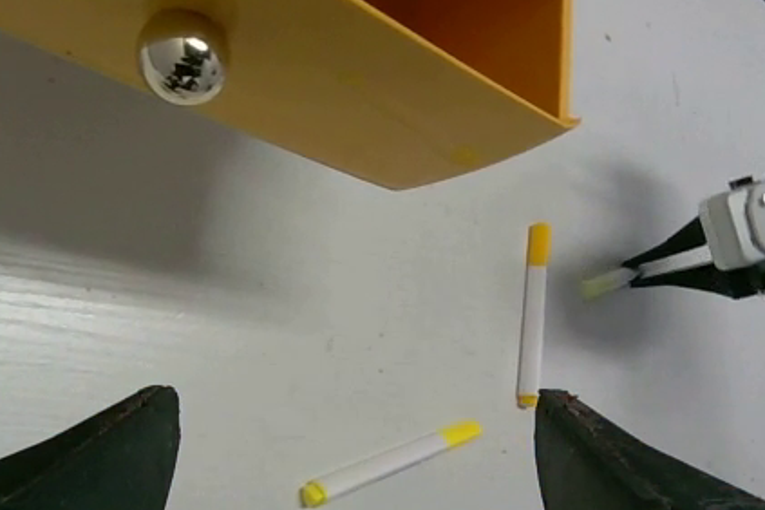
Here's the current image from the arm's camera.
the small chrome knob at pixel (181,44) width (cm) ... 2
